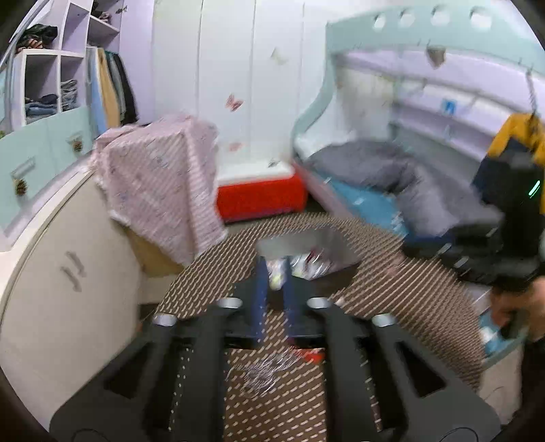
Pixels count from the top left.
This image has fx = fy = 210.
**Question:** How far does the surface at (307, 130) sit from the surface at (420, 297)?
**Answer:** 1.60 metres

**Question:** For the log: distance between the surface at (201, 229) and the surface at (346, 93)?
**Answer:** 1.64 metres

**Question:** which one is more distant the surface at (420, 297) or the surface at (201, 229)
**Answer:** the surface at (201, 229)

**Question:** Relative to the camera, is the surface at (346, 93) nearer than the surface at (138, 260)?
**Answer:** no

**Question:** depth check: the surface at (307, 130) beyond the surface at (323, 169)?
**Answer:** yes

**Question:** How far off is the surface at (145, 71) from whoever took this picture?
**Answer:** 0.99 metres

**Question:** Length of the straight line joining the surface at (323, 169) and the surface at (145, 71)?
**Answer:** 1.44 metres

